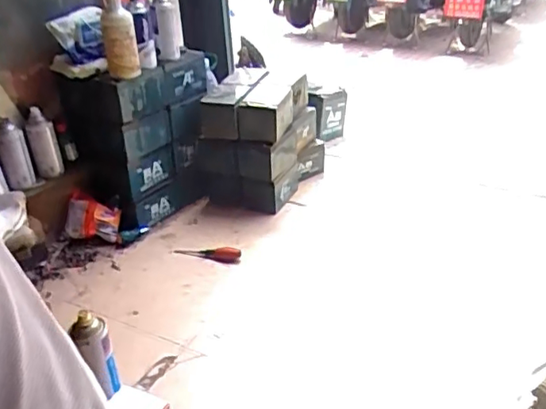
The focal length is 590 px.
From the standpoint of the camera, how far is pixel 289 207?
4.979ft

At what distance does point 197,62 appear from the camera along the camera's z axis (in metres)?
1.426

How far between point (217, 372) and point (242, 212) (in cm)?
56.3

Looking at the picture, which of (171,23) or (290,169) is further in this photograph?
(290,169)

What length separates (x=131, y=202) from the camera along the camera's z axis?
1.431 metres

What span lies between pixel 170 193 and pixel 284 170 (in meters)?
0.341

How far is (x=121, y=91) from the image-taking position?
1364mm

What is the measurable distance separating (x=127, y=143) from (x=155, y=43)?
24.2cm

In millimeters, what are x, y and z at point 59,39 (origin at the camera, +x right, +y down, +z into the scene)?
(-466, -362, 1297)

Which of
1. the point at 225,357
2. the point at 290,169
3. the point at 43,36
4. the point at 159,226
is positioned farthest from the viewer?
the point at 290,169

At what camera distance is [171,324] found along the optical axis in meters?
1.161

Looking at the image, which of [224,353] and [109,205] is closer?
[224,353]

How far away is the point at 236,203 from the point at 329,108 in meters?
0.557

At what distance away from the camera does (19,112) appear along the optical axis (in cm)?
132.1

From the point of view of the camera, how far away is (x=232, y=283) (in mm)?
1285

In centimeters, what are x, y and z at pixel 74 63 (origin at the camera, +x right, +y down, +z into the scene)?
(-43.8, -31.3, 131.1)

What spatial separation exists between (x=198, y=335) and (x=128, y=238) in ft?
1.244

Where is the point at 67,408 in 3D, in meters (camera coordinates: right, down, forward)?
(-0.077, 0.077, 0.224)

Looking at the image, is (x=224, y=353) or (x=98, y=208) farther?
(x=98, y=208)

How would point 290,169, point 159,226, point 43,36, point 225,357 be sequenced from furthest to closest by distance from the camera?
point 290,169 → point 159,226 → point 43,36 → point 225,357

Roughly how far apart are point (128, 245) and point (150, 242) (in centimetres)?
5.1

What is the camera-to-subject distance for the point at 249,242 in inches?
56.35

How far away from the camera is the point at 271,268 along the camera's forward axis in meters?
1.375
